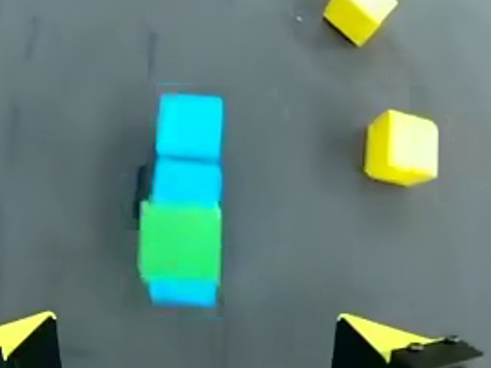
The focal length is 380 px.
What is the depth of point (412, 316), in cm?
18.9
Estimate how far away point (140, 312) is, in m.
0.195
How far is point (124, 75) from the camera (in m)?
0.222
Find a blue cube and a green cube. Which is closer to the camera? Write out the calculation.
Blue cube: at (191, 118), depth ≈ 18.4 cm
Green cube: at (180, 245), depth ≈ 14.5 cm
Compare the depths: 14.5 < 18.4
Closer to the camera: green cube
